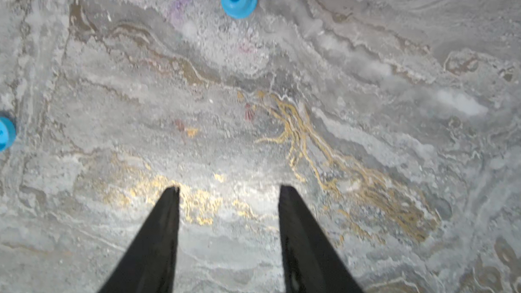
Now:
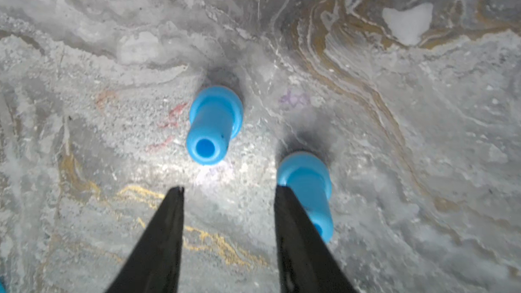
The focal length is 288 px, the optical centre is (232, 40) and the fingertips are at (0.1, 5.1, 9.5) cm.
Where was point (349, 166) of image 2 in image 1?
out of view
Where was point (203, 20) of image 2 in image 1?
out of view
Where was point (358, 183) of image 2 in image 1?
[279, 7]
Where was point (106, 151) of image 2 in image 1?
out of view
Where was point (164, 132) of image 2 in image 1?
out of view
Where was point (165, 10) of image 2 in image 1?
out of view
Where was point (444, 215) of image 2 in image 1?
[340, 26]
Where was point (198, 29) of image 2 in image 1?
out of view
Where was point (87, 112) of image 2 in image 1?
out of view
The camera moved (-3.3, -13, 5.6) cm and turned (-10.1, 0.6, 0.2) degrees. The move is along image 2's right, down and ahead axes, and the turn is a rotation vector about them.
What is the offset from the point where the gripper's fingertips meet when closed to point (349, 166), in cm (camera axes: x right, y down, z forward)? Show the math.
Same point in image 1: out of view, so can't triangulate
Estimated depth ≈ 14.8 cm
Right of the camera ≈ 6.0 cm
Down from the camera ≈ 6.0 cm
Offset = (right, down, depth) − fingertips = (6.0, 6.0, 14.8) − (0.1, 5.1, 9.5) = (5.9, 0.9, 5.3) cm
Is that point where the fingertips would close? no
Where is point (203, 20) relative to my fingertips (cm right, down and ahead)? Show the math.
Same point in image 1: out of view, so can't triangulate
Estimated depth ≈ 14.2 cm
Right of the camera = (x − centre x) × depth ÷ focal length = (203 − 232) × 14.2 ÷ 288 = -1.4 cm
Down from the camera = (y − centre y) × depth ÷ focal length = (20 − 40) × 14.2 ÷ 288 = -1.0 cm
Offset = (right, down, depth) − fingertips = (-1.4, -1.0, 14.2) − (0.1, 5.1, 9.5) = (-1.5, -6.1, 4.7) cm
Is that point where the fingertips would close? no
